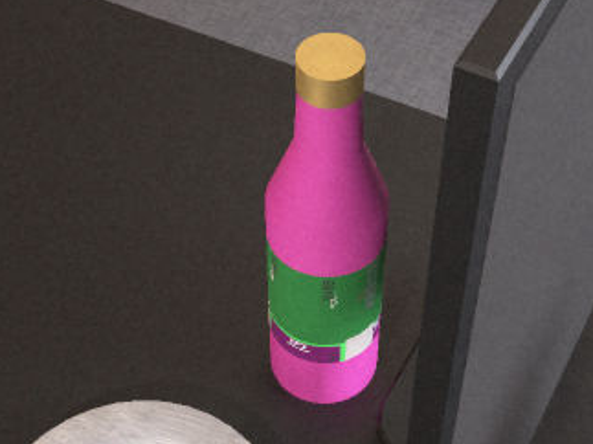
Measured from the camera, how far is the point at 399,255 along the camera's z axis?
0.740 meters

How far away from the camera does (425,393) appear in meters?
0.274

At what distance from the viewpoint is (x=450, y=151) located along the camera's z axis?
0.214m

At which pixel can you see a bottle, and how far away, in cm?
(325, 232), 56.5 cm

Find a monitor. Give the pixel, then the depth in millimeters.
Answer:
(577, 167), 324 millimeters

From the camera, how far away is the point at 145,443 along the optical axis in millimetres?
649
